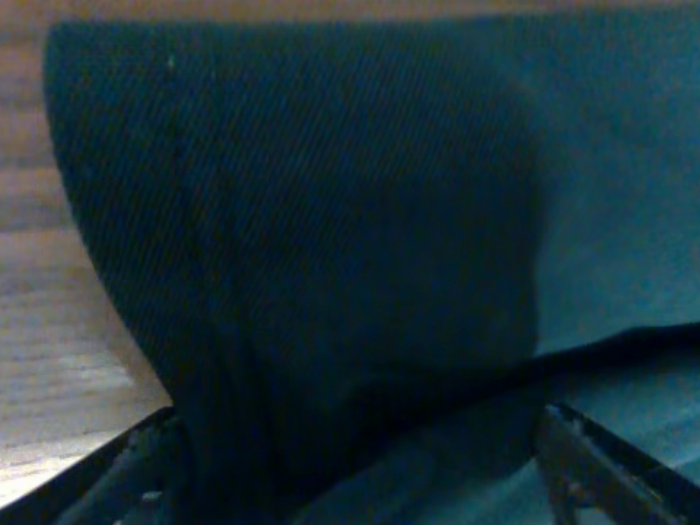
Operator: How far does the surface at column 678, row 410 lie from the point of view of this shot? I need it in inches. No need to be exact. Tell me briefly.
Robot: Roughly 5 in from the viewpoint.
Operator: Camera distance of the surface at column 557, row 80? I need it in inches. No need to be exact. Tell me briefly.
Robot: 4 in from the camera.
Operator: Checking: how far is the surface at column 557, row 80 from the surface at column 417, row 398? I need it in inches. No need to be exact. Tell me briefly.
Robot: Around 3 in, point to point.
Operator: If you stretched a string from the surface at column 215, row 406 straight to the surface at column 608, row 387, how long would it be? I need it in inches. No need to be exact. Tell me briefly.
Robot: Looks like 4 in.
